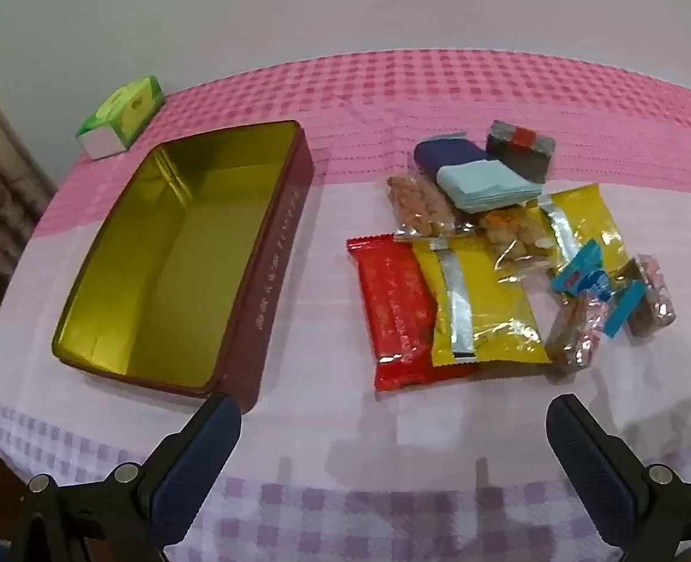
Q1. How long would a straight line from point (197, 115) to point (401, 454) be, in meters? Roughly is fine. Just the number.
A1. 0.49

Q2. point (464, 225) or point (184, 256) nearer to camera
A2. point (464, 225)

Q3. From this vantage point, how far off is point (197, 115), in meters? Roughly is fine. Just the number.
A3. 0.45

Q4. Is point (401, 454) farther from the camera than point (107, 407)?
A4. no

